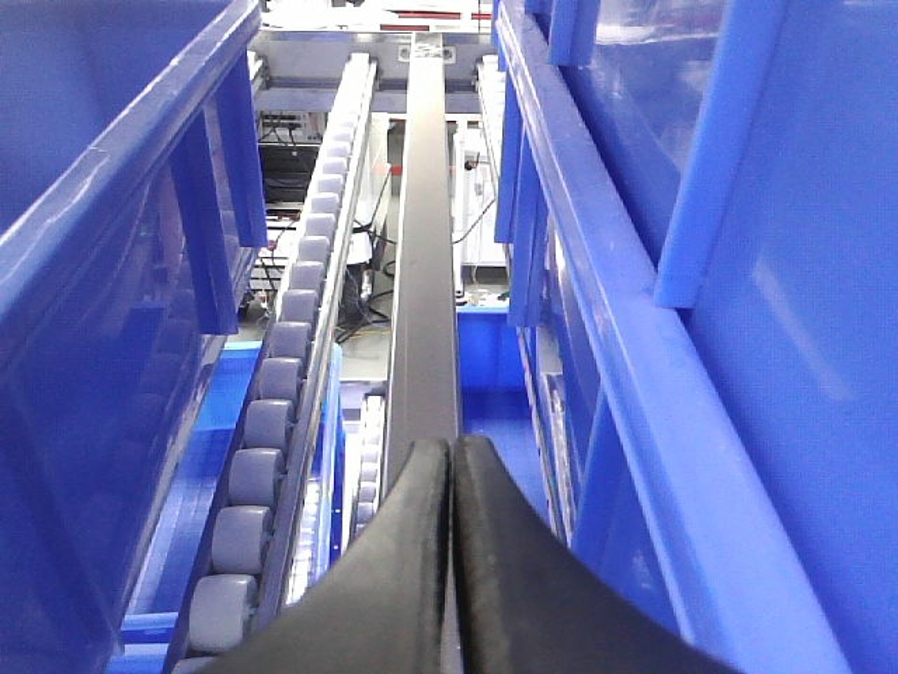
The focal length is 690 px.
Q: Distance of the blue bin at [119, 379] from the lens, in centimeters? Return JSON.
A: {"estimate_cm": 27.0}
Q: How far do the fingertips need to slide left or right to match up with the blue bin at [119, 379], in centimeters? Return JSON. Positive means right.
A: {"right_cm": -12.5}
